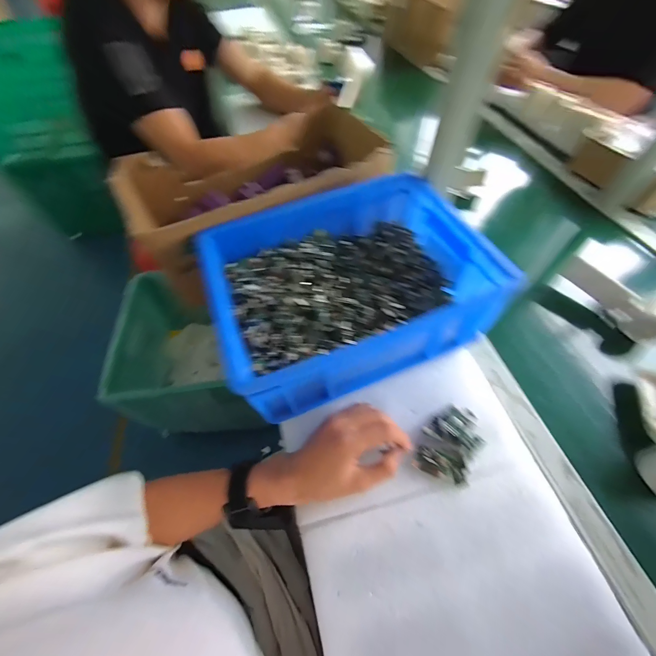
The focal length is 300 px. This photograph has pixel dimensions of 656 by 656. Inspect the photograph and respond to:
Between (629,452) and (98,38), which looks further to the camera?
(98,38)

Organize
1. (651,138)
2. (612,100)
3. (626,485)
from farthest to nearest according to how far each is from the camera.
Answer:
(612,100) > (651,138) > (626,485)

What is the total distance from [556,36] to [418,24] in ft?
1.575

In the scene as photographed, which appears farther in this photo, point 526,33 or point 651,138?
point 526,33

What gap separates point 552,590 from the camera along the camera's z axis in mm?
278

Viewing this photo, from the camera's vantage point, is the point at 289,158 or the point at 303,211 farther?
the point at 289,158

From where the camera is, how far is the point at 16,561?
0.172 meters

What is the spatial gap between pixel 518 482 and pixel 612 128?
769 millimetres

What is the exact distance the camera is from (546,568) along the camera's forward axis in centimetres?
28.8

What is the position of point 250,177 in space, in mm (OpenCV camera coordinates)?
(-160, -312, 614)

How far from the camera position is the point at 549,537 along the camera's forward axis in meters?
0.299

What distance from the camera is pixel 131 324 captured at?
960 mm

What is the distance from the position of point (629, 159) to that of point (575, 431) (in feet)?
1.899

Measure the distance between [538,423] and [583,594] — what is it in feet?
0.570

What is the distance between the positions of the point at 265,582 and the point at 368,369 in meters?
0.310

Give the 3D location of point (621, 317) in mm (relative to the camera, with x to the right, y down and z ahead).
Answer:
(467, -17, 471)

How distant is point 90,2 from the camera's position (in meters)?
0.613

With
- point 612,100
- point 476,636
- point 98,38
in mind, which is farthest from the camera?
point 612,100

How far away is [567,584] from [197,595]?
334mm

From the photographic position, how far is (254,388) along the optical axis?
0.949ft

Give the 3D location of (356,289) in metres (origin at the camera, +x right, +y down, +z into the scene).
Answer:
(0.043, -0.057, 0.440)

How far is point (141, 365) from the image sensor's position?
3.222 ft

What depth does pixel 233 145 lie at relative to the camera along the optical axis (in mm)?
699
